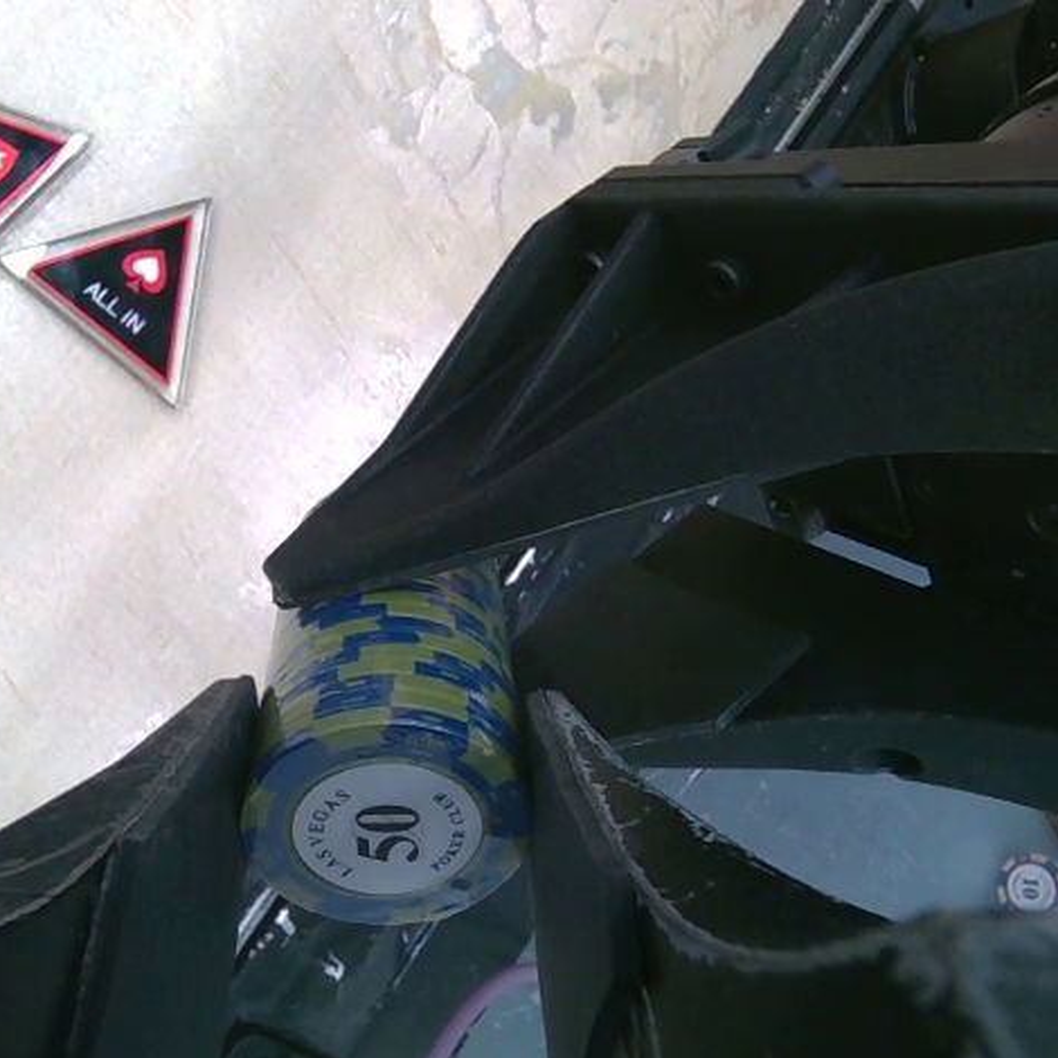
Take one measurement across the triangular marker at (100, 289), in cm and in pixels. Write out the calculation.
Real size ~ 5.4 cm
Edge pixels: (18, 278), (195, 303)
Size in the image = sqrt((195 - 18)**2 + (303 - 278)**2) = 179 px
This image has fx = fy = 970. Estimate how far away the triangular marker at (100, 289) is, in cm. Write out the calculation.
Depth = focal length * real size / size in the image = 970 * 5.4 / 179 = 29.3 cm
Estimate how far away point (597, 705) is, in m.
0.159
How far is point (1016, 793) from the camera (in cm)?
13.4
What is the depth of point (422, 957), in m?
0.400
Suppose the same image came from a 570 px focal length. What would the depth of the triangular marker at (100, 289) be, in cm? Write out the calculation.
Depth = focal length * real size / size in the image = 570 * 5.4 / 179 = 17.2 cm
